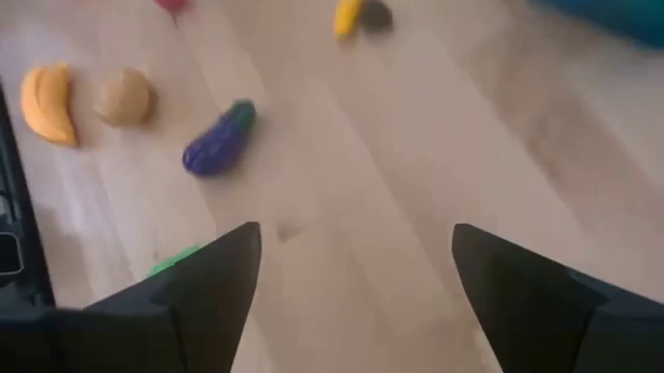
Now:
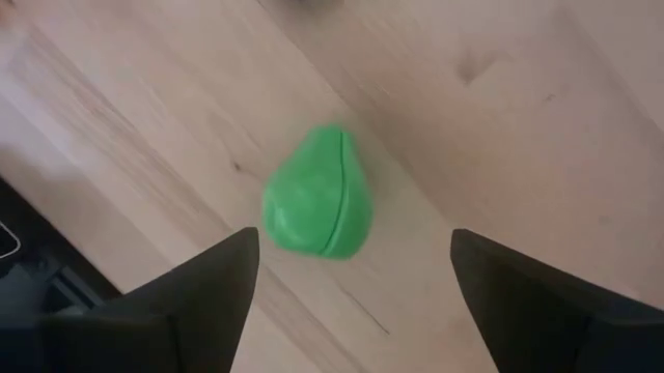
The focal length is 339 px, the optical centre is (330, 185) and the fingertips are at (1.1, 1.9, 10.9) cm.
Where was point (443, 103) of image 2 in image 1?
[268, 248]
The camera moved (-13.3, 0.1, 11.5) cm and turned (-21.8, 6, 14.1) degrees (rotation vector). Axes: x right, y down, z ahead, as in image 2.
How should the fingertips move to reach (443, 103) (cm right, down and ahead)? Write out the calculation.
Match in image 1: (268, 248)
Lens distortion: small
With the camera's turn undone = (268, 248) rotated by (21.8, -6, -14.1) degrees = (233, 137)
Shift in x = 233 - 443 = -210 px
Pixels from centre = 233 - 330 = -97 px
Depth = (focal length × move right - pixels from centre × move ahead) / shift = (339 × (-13.3) - (-97) × 11.5) / (-210) = (-4508.7 - (-1115.5)) / (-210) = -3393.2 / (-210) = 16.2 cm
Right of the camera = (x - centre x) × depth / focal length = (443 - 330) × 16.2 / 339 = 5.4 cm
Down from the camera = (y - centre y) × depth / focal length = (103 - 185) × 16.2 / 339 = -3.9 cm
From the fingertips = (right, down, depth) - fingertips = (5.4, -3.9, 16.2) - (1.1, 1.9, 10.9) = (4.3, -5.8, 5.3) cm
Between the fingers? no
